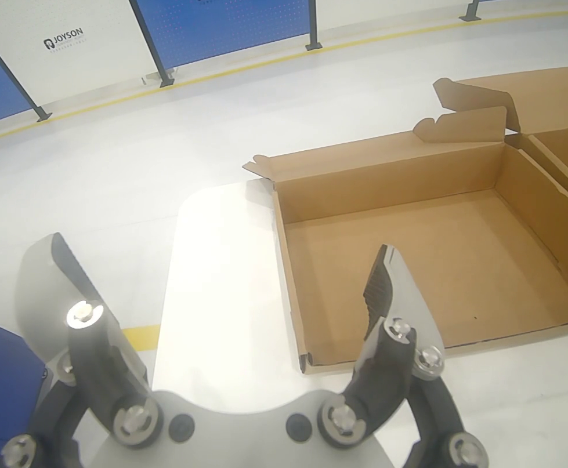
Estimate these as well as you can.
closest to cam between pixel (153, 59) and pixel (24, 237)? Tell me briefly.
pixel (24, 237)
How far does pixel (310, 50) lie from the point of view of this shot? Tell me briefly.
That's 2.72 meters.
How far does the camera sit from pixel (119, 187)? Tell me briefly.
Roughly 1.71 meters from the viewpoint.
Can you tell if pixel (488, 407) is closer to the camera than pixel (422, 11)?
Yes.
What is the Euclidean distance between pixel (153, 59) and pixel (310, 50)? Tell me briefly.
I get 1.54 meters.
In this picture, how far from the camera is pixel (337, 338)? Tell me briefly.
It's roughly 0.30 meters from the lens.
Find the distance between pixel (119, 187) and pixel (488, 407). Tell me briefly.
The distance is about 1.99 meters.
